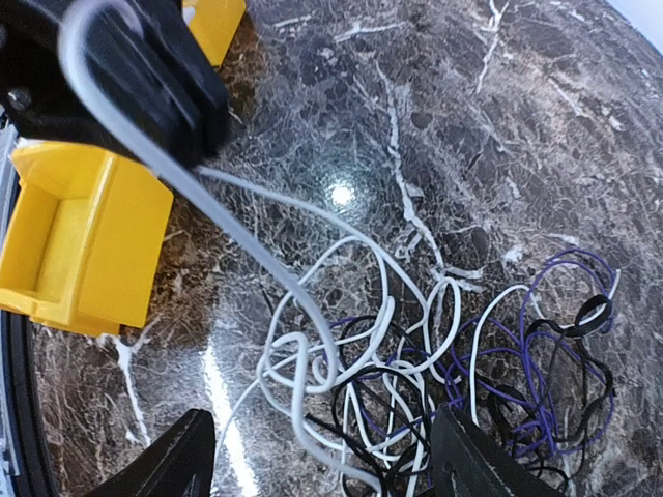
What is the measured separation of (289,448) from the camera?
181 millimetres

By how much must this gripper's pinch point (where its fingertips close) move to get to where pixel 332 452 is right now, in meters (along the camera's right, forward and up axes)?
(0.005, 0.083, -0.062)

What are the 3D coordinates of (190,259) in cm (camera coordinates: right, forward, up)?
(-9.0, 23.2, -0.7)

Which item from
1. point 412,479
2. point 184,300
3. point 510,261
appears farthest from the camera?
point 184,300

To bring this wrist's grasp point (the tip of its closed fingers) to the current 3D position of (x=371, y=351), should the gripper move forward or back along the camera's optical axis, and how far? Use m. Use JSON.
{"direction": "forward", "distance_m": 0.091}

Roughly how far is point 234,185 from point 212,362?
0.122 m

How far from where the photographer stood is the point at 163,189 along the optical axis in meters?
0.234

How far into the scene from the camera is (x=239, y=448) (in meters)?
0.184

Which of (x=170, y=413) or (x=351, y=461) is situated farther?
(x=170, y=413)

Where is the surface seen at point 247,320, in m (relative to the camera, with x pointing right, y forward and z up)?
(-0.045, 0.210, -0.043)

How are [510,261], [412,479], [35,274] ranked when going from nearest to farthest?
[412,479] → [510,261] → [35,274]

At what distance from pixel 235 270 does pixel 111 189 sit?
0.093m

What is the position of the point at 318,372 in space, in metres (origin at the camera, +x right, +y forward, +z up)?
(-0.002, 0.193, -0.069)

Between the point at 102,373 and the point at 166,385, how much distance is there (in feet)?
0.197

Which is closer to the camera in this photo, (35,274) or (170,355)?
(170,355)

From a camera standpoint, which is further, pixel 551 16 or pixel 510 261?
pixel 551 16

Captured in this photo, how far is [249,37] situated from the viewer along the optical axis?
305mm

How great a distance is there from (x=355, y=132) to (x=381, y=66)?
0.072 meters

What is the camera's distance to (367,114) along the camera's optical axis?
0.809ft

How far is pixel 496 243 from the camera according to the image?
0.199 m

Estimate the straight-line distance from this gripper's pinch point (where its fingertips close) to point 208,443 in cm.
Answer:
3.5

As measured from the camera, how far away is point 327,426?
0.596 feet

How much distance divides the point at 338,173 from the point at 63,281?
24.1 centimetres

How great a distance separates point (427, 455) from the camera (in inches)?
6.55

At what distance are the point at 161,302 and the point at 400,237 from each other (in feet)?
0.537

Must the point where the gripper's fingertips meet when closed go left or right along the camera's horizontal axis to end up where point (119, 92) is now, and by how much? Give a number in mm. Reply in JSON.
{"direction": "left", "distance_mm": 33}

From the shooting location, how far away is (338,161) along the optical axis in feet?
0.777
